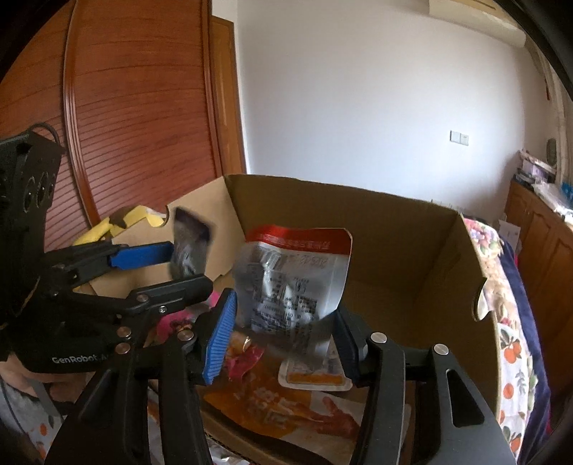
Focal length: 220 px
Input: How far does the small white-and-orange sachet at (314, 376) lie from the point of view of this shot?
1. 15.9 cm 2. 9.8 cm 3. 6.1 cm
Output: 1
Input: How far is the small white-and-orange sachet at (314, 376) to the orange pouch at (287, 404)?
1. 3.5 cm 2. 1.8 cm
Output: 1
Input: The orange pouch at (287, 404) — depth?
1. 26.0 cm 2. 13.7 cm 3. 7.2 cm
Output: 2
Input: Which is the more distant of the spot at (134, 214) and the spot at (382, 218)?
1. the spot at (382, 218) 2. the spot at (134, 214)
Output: 2
